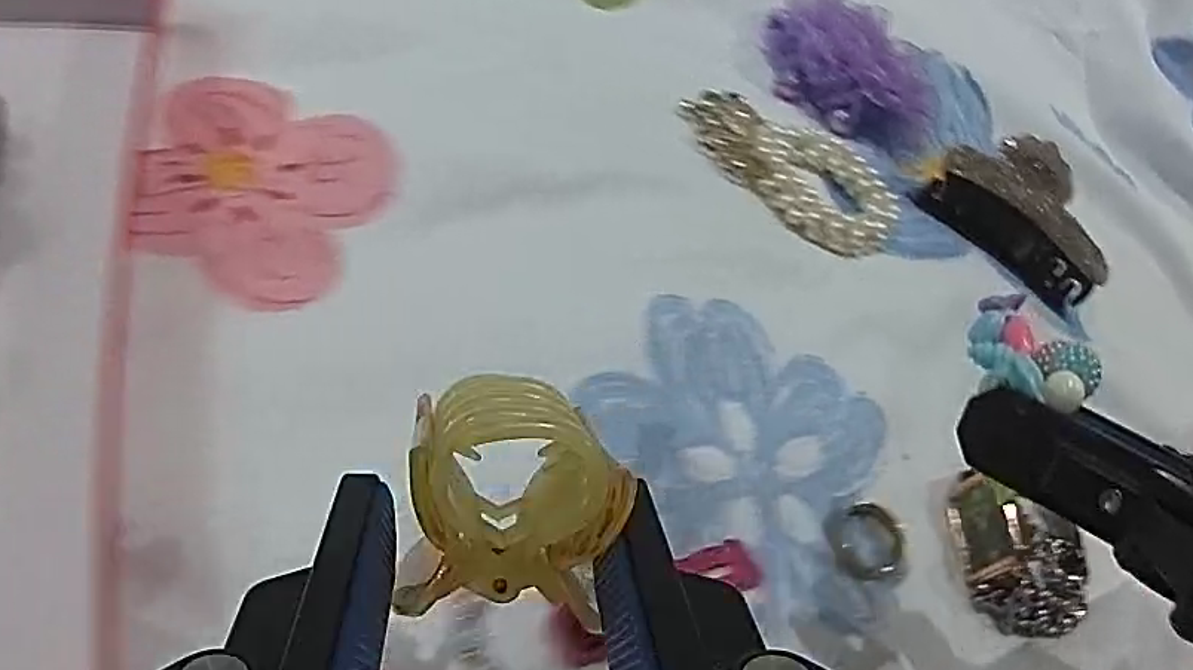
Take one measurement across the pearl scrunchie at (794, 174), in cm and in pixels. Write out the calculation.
Physical size ≈ 9.0 cm
Edge pixels: (703, 93), (889, 244)
Size in pixels = √((889 − 703)² + (244 − 93)²) = 240 px
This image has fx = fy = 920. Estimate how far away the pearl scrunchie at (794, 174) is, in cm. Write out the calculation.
Depth = focal length × physical size / size in pixels = 920 × 9.0 / 240 = 34.5 cm
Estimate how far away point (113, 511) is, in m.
0.183
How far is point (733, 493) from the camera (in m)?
0.240
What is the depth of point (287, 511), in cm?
19.8
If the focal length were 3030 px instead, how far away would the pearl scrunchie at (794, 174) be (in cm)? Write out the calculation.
Depth = focal length × physical size / size in pixels = 3030 × 9.0 / 240 = 113.6 cm
